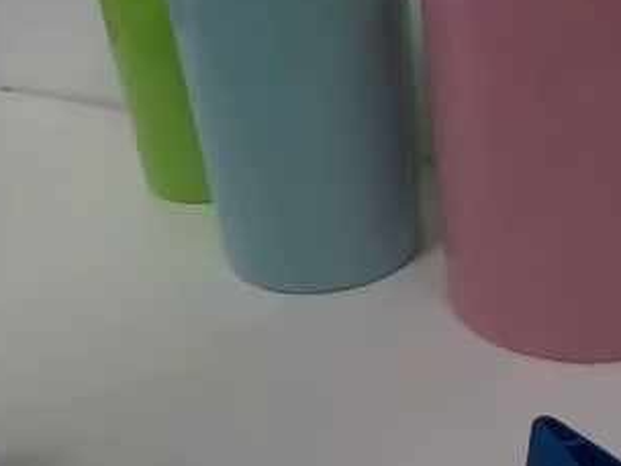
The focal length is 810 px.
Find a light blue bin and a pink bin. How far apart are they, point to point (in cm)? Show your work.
Light blue bin: at (297, 74), depth: about 48.3 cm
Pink bin: at (577, 90), depth: about 37.2 cm
Gap in the image plane: about 12.4 cm
Depth gap = 48.3 - 37.2 = 11.1 cm
Distance = sqrt(gap in the image plane^2 + depth gap^2) = sqrt(12.4^2 + 11.1^2) = 16.6 cm
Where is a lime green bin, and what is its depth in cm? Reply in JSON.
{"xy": [133, 9], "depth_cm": 63.9}
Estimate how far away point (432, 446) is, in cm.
40.8
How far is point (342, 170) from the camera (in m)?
0.514
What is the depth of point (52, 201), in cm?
77.6
